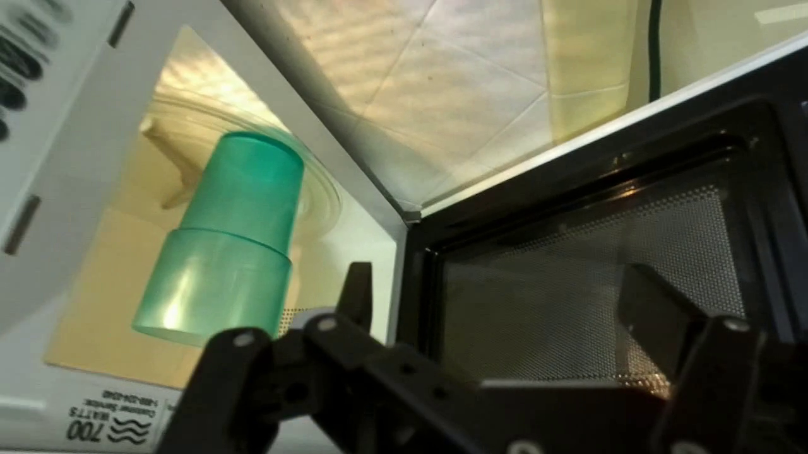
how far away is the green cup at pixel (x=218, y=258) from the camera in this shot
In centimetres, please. It's 28.0 centimetres away.
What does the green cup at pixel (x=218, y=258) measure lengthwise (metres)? 0.145 metres or so.
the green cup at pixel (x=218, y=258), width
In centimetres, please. I'd estimate 7.0 centimetres.
